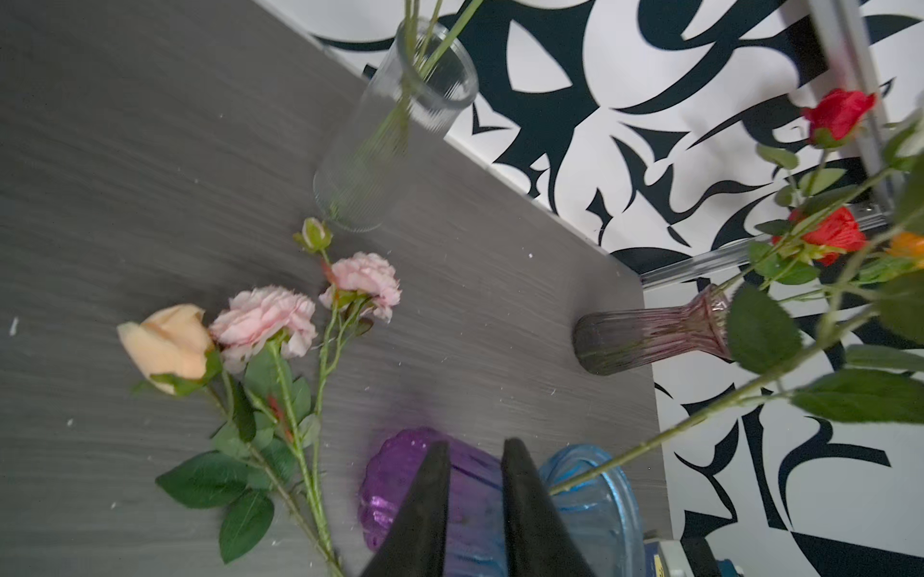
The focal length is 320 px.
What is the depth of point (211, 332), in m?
0.243
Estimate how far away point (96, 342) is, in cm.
22.9
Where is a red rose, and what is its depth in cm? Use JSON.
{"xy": [842, 106], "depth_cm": 36.2}
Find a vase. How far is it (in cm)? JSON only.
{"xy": [409, 109], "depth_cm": 24.5}
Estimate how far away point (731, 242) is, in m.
0.710
